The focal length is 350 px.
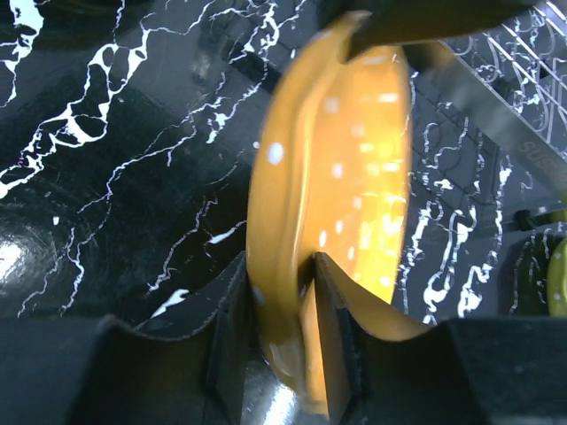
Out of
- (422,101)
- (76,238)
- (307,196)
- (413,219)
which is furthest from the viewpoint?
(422,101)

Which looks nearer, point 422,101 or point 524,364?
point 524,364

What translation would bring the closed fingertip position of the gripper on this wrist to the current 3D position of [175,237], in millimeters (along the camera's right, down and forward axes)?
(-65, -6, 60)

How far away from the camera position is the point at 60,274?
17.9 cm

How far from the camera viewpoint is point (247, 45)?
0.269 meters

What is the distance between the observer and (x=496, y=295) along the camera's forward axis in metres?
0.323

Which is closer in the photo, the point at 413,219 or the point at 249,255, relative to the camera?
the point at 249,255

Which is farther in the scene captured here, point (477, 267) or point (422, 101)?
point (422, 101)

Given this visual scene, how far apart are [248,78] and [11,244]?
184 millimetres

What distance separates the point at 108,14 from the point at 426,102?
0.287 m

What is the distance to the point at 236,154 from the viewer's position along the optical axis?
9.48 inches

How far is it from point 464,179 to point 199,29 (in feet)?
0.910

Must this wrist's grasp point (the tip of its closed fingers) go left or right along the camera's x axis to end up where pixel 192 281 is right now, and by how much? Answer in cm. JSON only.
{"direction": "left", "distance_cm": 5.5}

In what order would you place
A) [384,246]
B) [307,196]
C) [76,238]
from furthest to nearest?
[384,246] → [76,238] → [307,196]

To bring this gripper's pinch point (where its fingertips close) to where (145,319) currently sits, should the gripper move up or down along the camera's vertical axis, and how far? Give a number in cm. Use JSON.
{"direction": "down", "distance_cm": 3.8}

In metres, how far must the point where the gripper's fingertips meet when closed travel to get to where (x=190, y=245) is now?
0.085

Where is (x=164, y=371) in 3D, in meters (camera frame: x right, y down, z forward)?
(-0.012, 0.015, 0.033)

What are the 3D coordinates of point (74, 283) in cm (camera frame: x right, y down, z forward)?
(-11.2, 3.6, 18.1)

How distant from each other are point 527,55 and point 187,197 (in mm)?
512

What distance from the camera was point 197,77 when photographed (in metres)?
0.243

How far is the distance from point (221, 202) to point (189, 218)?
0.95 inches

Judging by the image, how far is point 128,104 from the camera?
0.711 feet

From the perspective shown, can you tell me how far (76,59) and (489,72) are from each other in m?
0.436

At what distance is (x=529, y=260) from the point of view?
358mm

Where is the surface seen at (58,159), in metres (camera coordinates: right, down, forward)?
(-0.128, -0.032, 0.192)

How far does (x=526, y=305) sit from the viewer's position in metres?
0.339

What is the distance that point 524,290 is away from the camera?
1.126 ft
